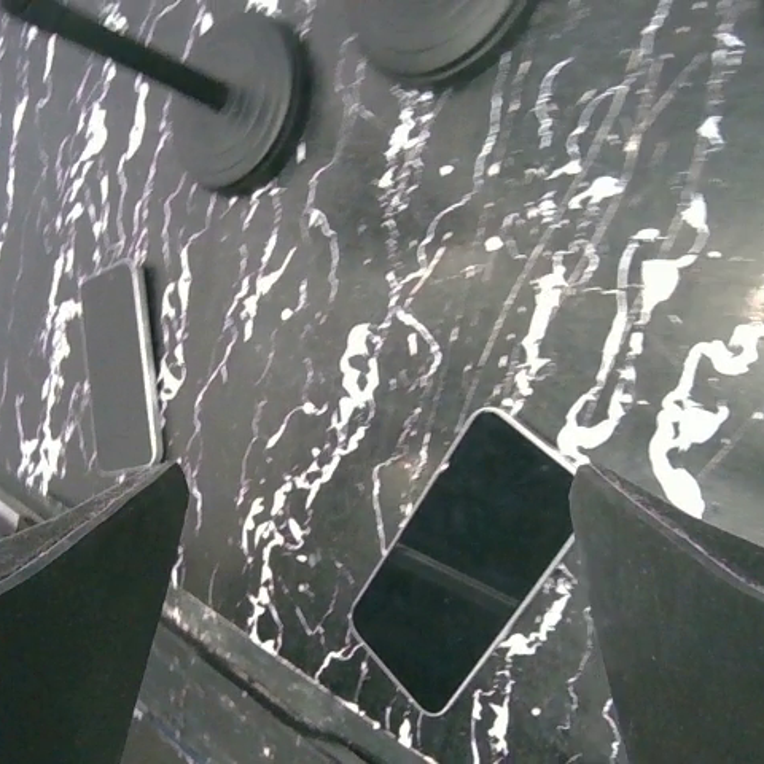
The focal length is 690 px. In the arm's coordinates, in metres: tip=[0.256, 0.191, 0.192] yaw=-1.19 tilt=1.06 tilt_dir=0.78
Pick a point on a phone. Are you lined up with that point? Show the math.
Phone: pixel (484, 537)
Going straight down, the gripper lands at: (620, 461)
Offset right in the picture ~ -0.059 m
Offset up in the picture ~ -0.035 m
Picture right, in the arm's axes = (cos(yaw), sin(yaw)) = (cos(-1.19), sin(-1.19)) = (0.372, -0.928)
Picture up, in the arm's axes = (-sin(yaw), cos(yaw)) = (0.928, 0.372)
Move = offset right * picture right + offset up * picture up = -0.059 * (0.372, -0.928) + (-0.035) * (0.928, 0.372) = (-0.054, 0.042) m
Goal = tip + move = (0.256, 0.191) + (-0.054, 0.042) = (0.202, 0.233) m
Length of the move = sqrt((-0.054)**2 + 0.042**2) = 0.068 m
Lined up (within 0.02 m)? 0.068 >= 0.02, so no
